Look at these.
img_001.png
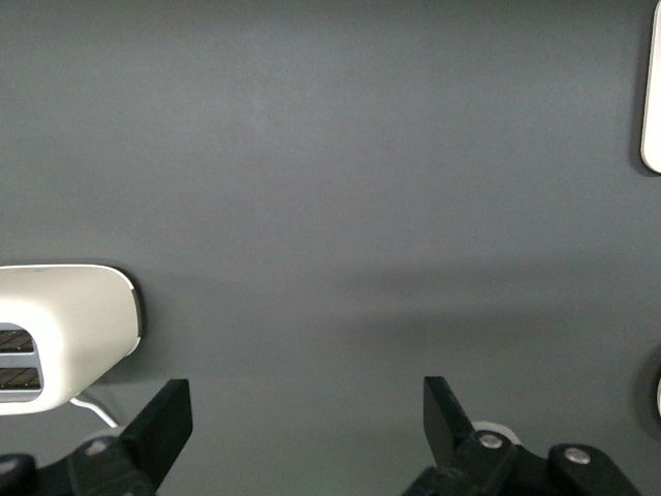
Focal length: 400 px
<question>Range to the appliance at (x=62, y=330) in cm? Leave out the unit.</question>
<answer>41</answer>
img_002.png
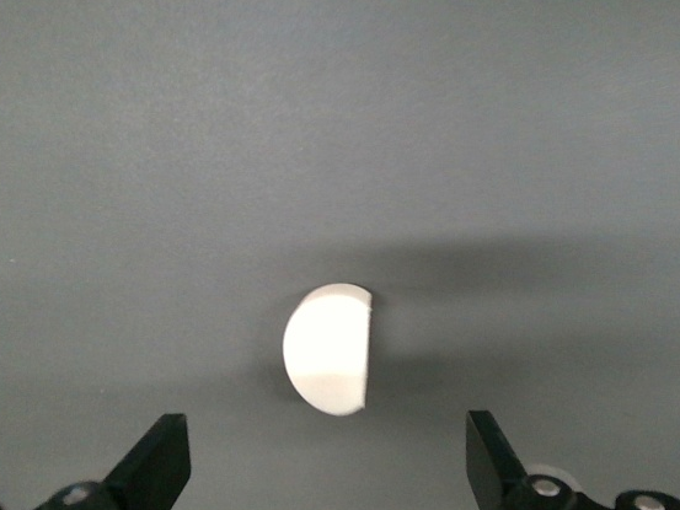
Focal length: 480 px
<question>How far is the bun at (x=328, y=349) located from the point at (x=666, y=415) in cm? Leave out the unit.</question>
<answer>21</answer>
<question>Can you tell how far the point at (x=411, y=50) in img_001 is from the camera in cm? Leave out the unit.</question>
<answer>49</answer>
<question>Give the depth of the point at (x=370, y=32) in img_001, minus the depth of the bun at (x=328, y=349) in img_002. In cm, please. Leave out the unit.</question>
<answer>26</answer>
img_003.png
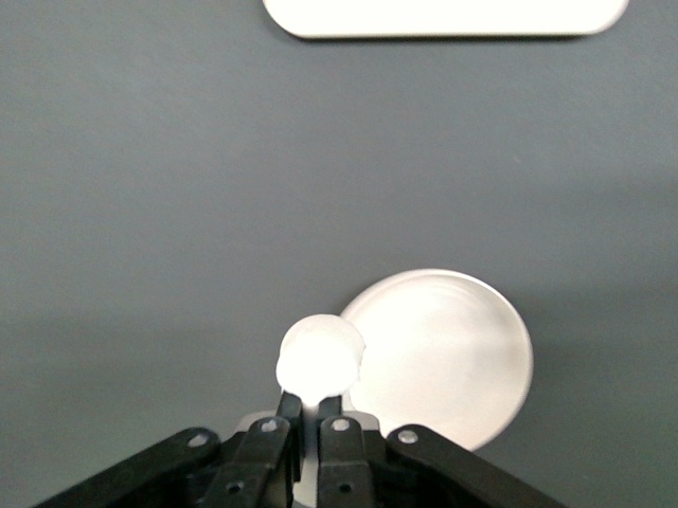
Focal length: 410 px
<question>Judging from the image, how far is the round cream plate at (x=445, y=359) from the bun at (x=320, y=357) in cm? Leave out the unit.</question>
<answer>29</answer>
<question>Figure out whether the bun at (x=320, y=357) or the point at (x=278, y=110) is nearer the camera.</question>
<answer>bun at (x=320, y=357)</answer>
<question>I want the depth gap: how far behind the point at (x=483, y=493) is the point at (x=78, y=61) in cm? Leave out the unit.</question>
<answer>27</answer>
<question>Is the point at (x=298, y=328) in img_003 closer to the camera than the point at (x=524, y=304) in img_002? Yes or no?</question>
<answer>yes</answer>
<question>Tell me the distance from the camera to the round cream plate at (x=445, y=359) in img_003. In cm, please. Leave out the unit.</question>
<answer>40</answer>
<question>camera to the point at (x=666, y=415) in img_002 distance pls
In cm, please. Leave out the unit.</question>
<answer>27</answer>
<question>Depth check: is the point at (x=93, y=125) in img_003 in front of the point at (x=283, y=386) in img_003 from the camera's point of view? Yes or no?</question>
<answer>no</answer>
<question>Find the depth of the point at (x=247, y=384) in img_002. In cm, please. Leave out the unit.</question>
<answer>27</answer>
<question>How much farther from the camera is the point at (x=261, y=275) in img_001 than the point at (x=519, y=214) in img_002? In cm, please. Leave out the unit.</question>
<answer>30</answer>
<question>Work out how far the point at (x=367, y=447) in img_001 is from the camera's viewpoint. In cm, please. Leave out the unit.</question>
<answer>60</answer>
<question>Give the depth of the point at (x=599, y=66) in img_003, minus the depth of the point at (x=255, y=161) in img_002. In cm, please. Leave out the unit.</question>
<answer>10</answer>
